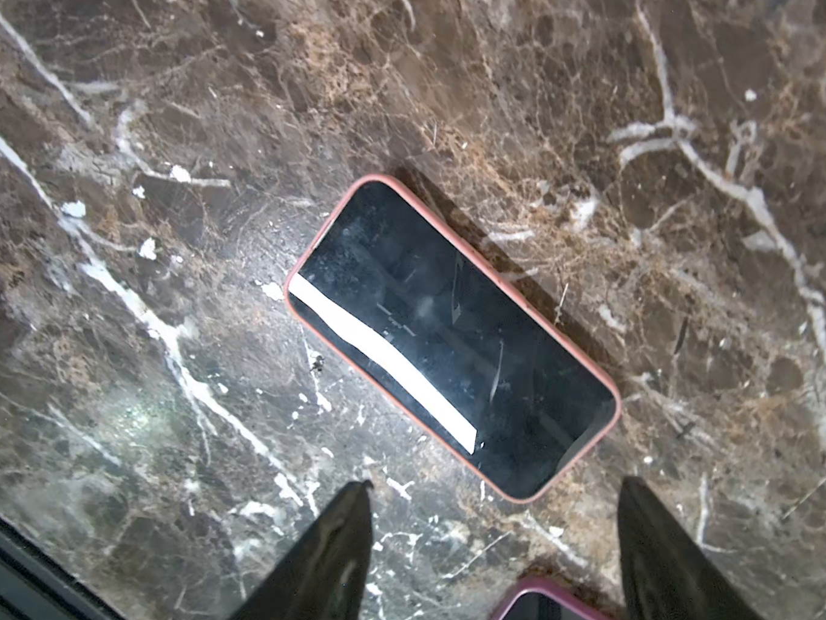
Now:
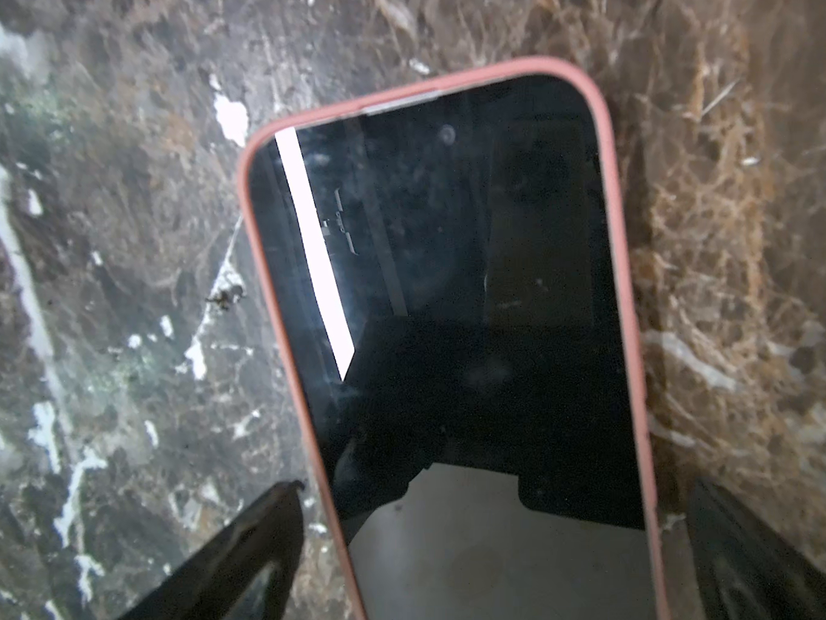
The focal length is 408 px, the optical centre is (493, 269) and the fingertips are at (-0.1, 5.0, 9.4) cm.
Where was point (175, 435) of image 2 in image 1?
[337, 445]
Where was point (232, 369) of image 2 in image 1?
[339, 394]
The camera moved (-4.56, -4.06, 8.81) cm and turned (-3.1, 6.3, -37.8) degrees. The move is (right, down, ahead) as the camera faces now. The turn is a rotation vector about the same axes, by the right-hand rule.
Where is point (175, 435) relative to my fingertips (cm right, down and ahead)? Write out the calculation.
Match in image 1: (337, 445)
Lens distortion: small
Without the rotation = (337, 445) rotated by (3.1, -6.3, 37.8) degrees = (215, 279)
Shift in y = 279 - 435 = -156 px
Pixels from centre = 279 - 269 = 10 px
Depth = (focal length * move down - pixels from centre * move ahead) / shift = (408 * (-4.06) - 10 * 8.81) / (-156) = (-1656.48 - 88.1) / (-156) = -1744.58 / (-156) = 11.2 cm
Right of the camera ~ -8.8 cm
Down from the camera ~ 4.3 cm
From the fingertips = (right, down, depth) - fingertips = (-8.8, 4.3, 11.2) - (-0.1, 5.0, 9.4) = (-8.7, -0.7, 1.8) cm
If I closed now, would that point be between the fingertips? no
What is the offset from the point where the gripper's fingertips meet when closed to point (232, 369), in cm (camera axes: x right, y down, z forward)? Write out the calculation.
Match in image 1: (339, 394)
Lens distortion: small
Without the rotation = (339, 394) rotated by (3.1, -6.3, 37.8) degrees = (249, 238)
Shift in y = 238 - 369 = -131 px
Pixels from centre = 238 - 269 = -31 px
Depth = (focal length * move down - pixels from centre * move ahead) / shift = (408 * (-4.06) - (-31) * 8.81) / (-131) = (-1656.48 - (-273.11)) / (-131) = -1383.37 / (-131) = 10.6 cm
Right of the camera ~ -6.8 cm
Down from the camera ~ 2.4 cm
From the fingertips = (right, down, depth) - fingertips = (-6.8, 2.4, 10.6) - (-0.1, 5.0, 9.4) = (-6.7, -2.6, 1.2) cm
If I closed now, would that point be between the fingertips? no
